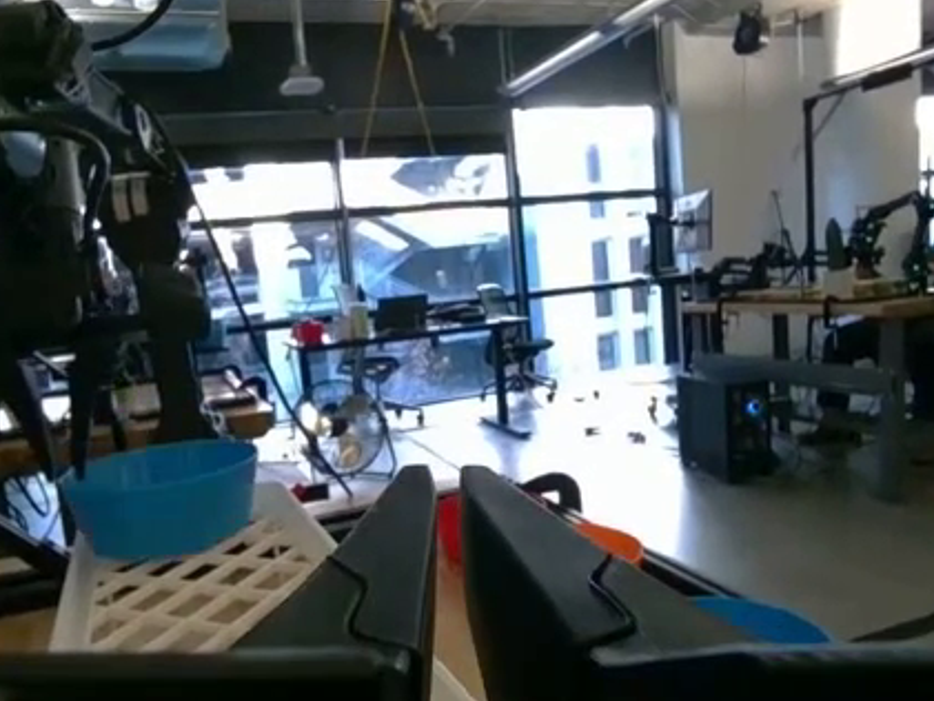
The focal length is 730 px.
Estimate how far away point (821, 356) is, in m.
3.645
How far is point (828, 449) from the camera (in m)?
3.726
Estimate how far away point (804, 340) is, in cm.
415.7
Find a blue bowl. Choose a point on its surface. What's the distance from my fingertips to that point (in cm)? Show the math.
Where the fingertips would meet: at (462, 505), depth ≈ 10.9 cm
Blue bowl: at (160, 498), depth ≈ 39.7 cm
Ahead = object depth - fingertip depth = 39.7 - 10.9 = 28.8 cm
Right of the fingertips ≈ -13.7 cm
Down from the fingertips ≈ 4.5 cm
Distance = sqrt(ahead^2 + right^2 + down^2) = sqrt(28.8^2 + (-13.7)^2 + 4.5^2) = 32.2 cm
